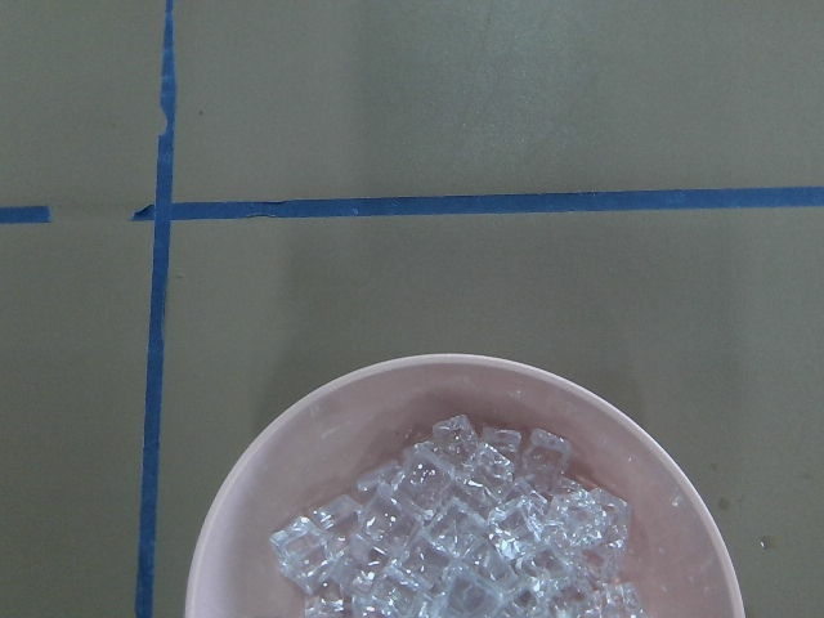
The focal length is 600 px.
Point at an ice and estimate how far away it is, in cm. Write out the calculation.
Position in the image: (299, 546)
Edge pixels: (285, 527), (323, 583)
Size in pixels = sqrt((323 - 285)^2 + (583 - 527)^2) = 68 px
Physical size ≈ 3.1 cm
Depth = focal length * physical size / size in pixels = 600 * 3.1 / 68 = 27.4 cm
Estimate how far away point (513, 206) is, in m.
0.324
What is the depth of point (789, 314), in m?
0.303
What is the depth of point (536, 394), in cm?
23.8
